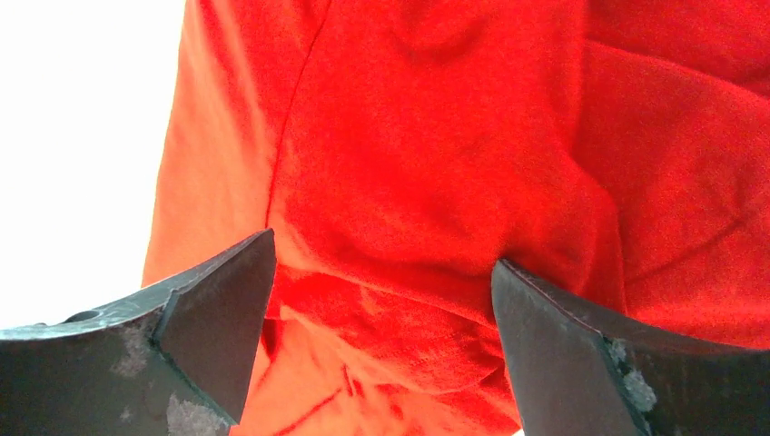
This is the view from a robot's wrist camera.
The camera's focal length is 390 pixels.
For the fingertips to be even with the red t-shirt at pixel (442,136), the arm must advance 0.026 m.
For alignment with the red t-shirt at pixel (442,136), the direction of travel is right.
